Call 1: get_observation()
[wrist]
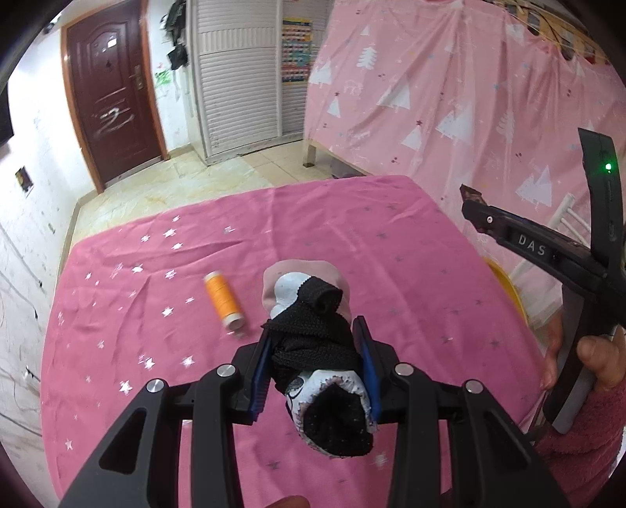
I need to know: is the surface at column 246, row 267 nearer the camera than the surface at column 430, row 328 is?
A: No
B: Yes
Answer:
A
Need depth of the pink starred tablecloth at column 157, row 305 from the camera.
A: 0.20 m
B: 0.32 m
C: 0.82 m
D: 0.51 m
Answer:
A
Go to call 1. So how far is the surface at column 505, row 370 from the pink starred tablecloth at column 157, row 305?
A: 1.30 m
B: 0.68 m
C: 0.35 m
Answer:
C
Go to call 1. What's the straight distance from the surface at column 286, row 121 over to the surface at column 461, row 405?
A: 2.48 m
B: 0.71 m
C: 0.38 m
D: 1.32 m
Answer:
A
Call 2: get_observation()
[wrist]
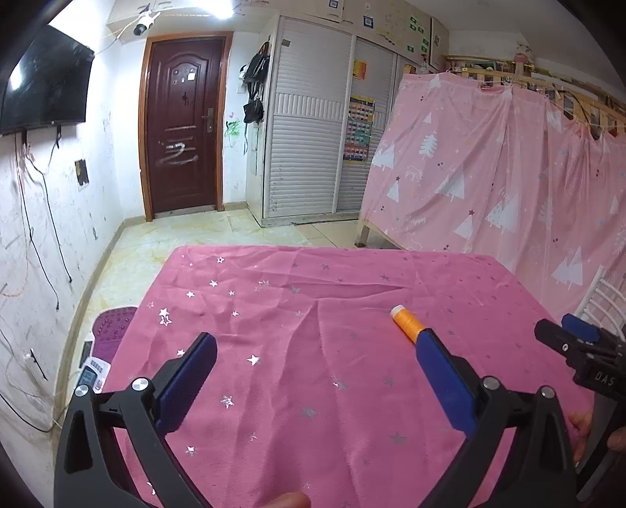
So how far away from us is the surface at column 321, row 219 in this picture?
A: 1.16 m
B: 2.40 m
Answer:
B
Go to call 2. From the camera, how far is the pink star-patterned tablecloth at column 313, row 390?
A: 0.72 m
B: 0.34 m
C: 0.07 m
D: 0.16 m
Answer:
D
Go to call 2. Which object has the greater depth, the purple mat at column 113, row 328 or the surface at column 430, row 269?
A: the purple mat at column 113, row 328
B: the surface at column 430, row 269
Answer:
A
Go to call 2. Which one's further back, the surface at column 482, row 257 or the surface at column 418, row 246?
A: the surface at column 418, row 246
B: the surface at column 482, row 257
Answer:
A
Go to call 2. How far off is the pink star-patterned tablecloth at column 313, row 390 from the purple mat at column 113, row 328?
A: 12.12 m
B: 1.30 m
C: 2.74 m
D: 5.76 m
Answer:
B
